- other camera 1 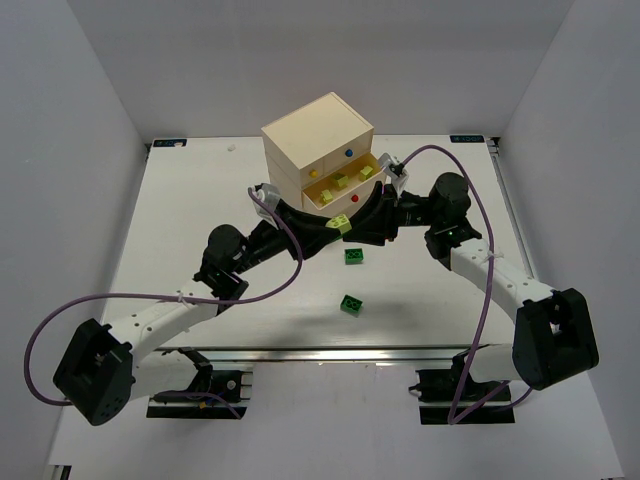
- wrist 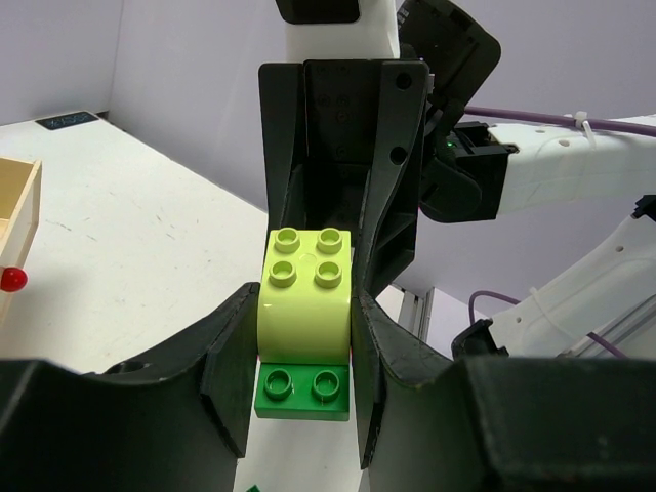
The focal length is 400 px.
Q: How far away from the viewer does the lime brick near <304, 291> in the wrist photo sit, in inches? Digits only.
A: 5.4
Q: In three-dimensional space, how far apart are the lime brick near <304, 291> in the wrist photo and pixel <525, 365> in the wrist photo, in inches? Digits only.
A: 4.2
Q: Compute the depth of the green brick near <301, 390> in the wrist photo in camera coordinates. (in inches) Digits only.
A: 5.2
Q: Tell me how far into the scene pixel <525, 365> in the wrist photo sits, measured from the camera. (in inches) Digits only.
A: 1.3
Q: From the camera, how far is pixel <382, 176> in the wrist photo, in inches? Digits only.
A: 7.2
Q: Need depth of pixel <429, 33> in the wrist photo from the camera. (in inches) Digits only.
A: 9.6
